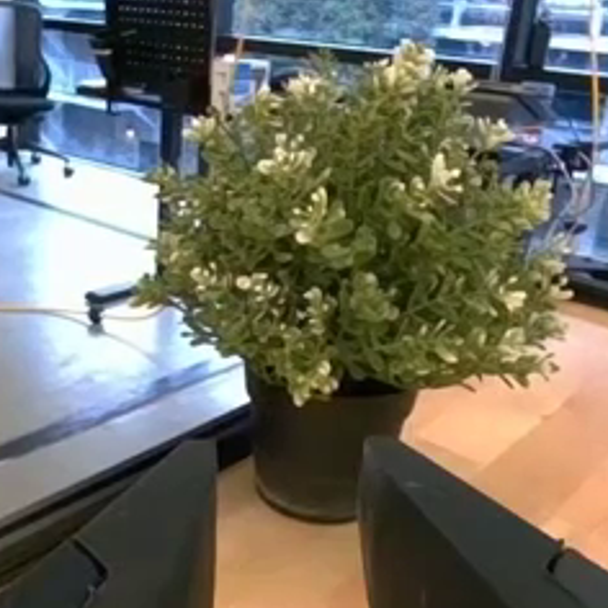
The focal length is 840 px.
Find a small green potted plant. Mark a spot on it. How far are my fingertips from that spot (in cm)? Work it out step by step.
Where the fingertips would meet: at (293, 478), depth ≈ 11.0 cm
Small green potted plant: at (361, 269), depth ≈ 32.8 cm
Forward = object depth - fingertip depth = 32.8 - 11.0 = 21.8 cm
Right of the fingertips ≈ 4.7 cm
Down from the fingertips ≈ -4.4 cm
Total distance = √(forward² + right² + down²) = √(21.8² + 4.7² + (-4.4)²) = 22.7 cm
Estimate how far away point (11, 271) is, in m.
3.135
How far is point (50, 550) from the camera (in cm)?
36.7
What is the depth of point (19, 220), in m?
3.791
